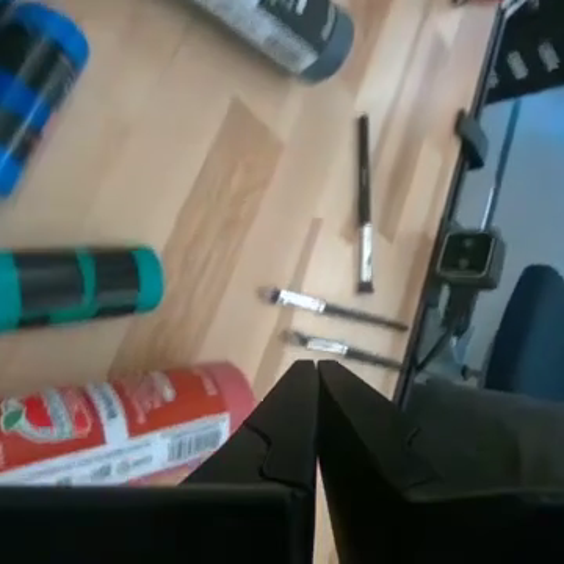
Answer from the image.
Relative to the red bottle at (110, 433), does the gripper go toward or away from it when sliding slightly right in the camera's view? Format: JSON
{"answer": "away from"}
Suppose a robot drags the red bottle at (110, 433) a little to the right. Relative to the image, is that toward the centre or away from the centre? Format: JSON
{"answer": "toward the centre"}
